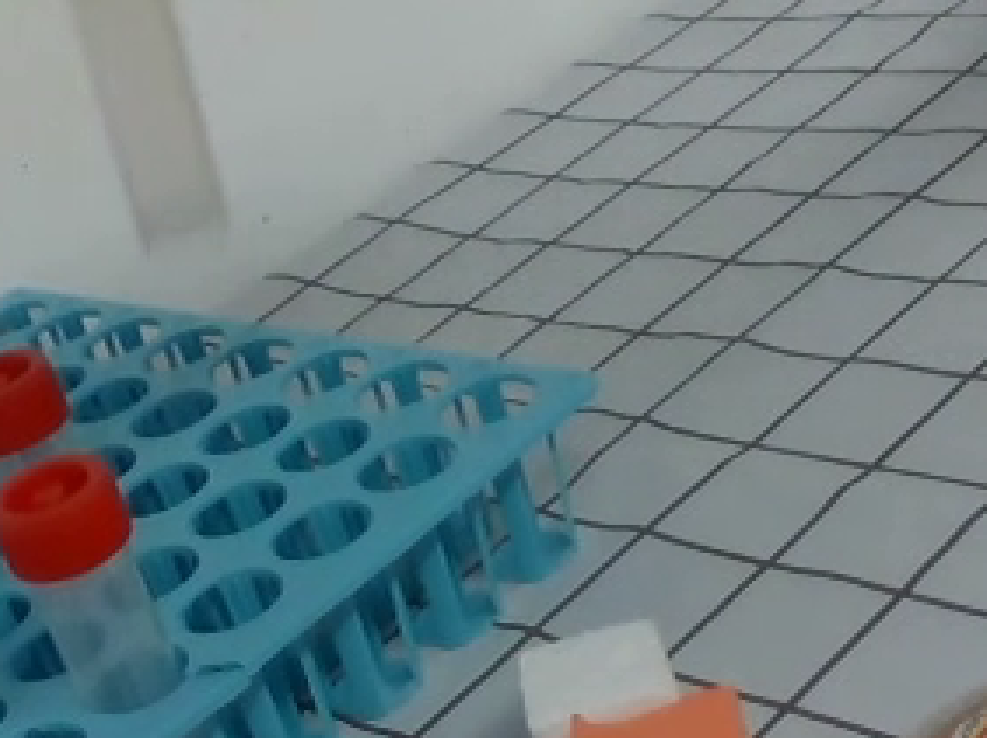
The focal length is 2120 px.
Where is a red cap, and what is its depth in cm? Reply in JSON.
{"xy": [57, 515], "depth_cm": 44.9}
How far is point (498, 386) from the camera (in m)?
0.55
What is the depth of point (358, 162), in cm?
83.0
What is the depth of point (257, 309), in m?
0.78
